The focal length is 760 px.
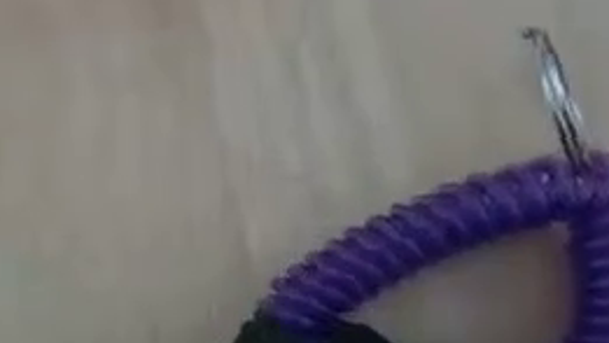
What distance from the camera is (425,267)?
0.101 metres

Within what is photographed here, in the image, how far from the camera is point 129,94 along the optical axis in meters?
0.106

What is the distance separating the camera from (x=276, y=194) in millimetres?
104

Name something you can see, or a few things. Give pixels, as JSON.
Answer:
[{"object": "purple coil ring", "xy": [556, 246]}]

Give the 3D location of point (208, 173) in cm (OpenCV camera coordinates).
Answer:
(-1.3, 0.0, 10.4)

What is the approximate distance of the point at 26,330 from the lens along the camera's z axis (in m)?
0.099

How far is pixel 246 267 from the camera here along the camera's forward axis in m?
0.102

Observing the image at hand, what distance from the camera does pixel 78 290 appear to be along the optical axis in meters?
0.100

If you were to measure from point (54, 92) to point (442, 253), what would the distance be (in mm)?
58

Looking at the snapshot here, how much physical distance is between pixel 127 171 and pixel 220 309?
2.3 centimetres

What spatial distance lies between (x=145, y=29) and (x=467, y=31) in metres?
0.046

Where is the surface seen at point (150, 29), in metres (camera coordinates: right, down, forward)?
(-0.022, -0.020, 0.109)

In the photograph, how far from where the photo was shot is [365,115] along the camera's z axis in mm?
108

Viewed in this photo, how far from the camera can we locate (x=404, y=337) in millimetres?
103

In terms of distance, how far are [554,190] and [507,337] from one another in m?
0.021
